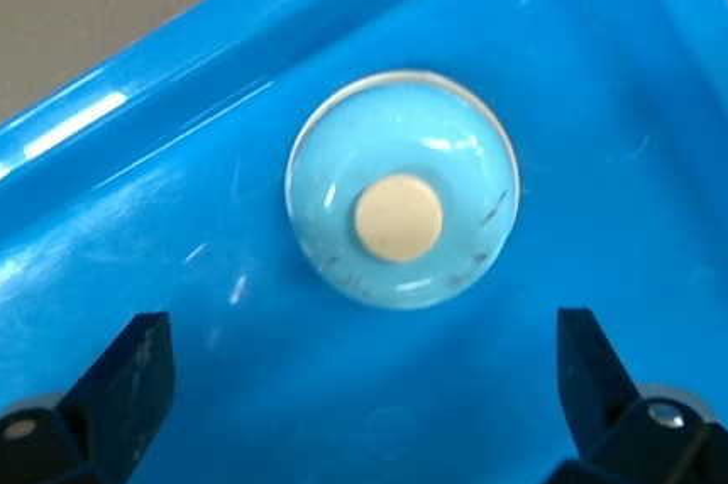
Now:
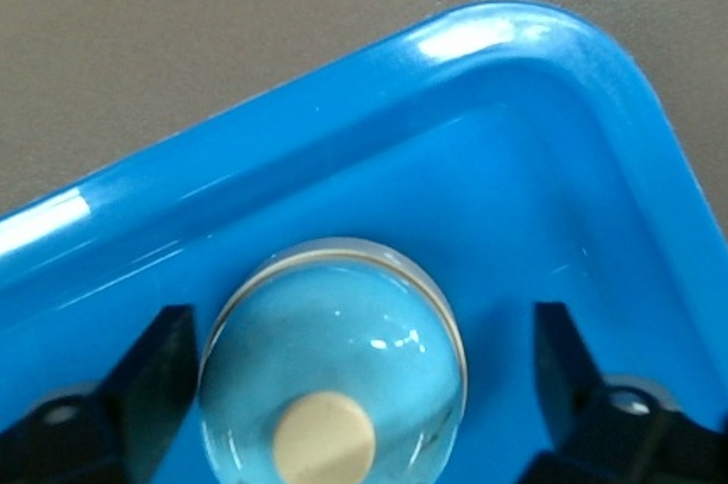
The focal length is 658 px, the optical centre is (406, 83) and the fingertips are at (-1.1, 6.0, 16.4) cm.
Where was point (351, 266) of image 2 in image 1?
[409, 85]
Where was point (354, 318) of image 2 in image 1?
[416, 123]
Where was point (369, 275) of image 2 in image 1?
[426, 89]
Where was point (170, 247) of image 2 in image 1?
[248, 89]
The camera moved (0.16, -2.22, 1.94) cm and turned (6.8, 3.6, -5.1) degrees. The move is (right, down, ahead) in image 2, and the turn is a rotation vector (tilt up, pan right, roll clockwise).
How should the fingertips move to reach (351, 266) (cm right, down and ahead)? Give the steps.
Same point in image 1: (409, 85)
Lens distortion: small
Corrected for the turn = (409, 85) rotated by (-6.8, -3.6, 5.1) degrees = (364, 162)
Shift in y = 162 - 266 = -104 px
Pixels from centre = 162 - 83 = 79 px
Depth = (focal length * move down - pixels from centre * move ahead) / shift = (658 * (-2.22) - 79 * 1.94) / (-104) = (-1460.76 - 153.26) / (-104) = -1614.02 / (-104) = 15.5 cm
Right of the camera = (x - centre x) * depth / focal length = (351 - 406) * 15.5 / 658 = -1.3 cm
Down from the camera = (y - centre y) * depth / focal length = (266 - 83) * 15.5 / 658 = 4.3 cm
Offset = (right, down, depth) - fingertips = (-1.3, 4.3, 15.5) - (-1.1, 6.0, 16.4) = (-0.2, -1.7, -0.9) cm
Would closing now pinch that exact spot? maybe
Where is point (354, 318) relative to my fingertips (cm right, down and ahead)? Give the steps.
Same point in image 1: (416, 123)
Lens distortion: small
Corrected for the turn = (416, 123) rotated by (-6.8, -3.6, 5.1) degrees = (367, 201)
Shift in y = 201 - 318 = -117 px
Pixels from centre = 201 - 83 = 118 px
Depth = (focal length * move down - pixels from centre * move ahead) / shift = (658 * (-2.22) - 118 * 1.94) / (-117) = (-1460.76 - 228.92) / (-117) = -1689.68 / (-117) = 14.4 cm
Right of the camera = (x - centre x) * depth / focal length = (354 - 406) * 14.4 / 658 = -1.1 cm
Down from the camera = (y - centre y) * depth / focal length = (318 - 83) * 14.4 / 658 = 5.1 cm
Offset = (right, down, depth) - fingertips = (-1.1, 5.1, 14.4) - (-1.1, 6.0, 16.4) = (0.0, -0.9, -2.0) cm
Would closing now pinch that exact spot? maybe
